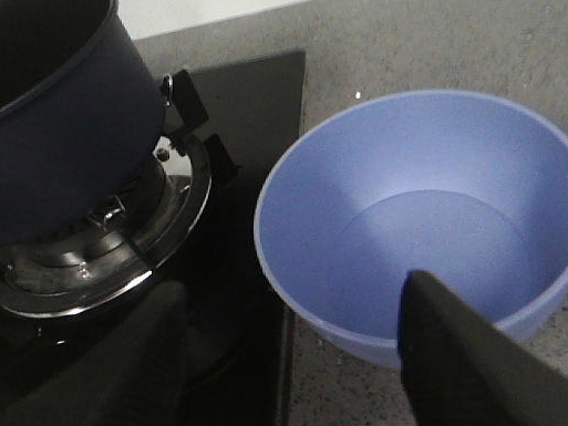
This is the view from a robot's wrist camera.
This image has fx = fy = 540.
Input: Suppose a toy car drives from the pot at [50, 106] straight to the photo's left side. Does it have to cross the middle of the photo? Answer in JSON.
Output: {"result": "no"}
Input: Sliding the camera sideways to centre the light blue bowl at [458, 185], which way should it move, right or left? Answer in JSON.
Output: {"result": "right"}
